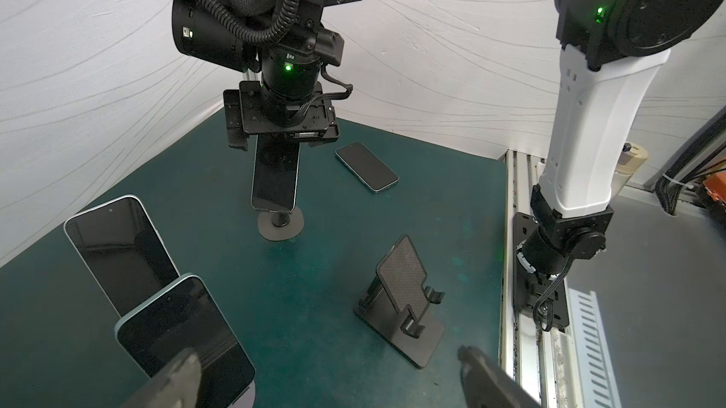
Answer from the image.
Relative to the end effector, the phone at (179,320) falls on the left.
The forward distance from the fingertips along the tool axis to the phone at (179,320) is 113 mm.
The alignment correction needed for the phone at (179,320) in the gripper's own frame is 128 mm to the left and 105 mm down.
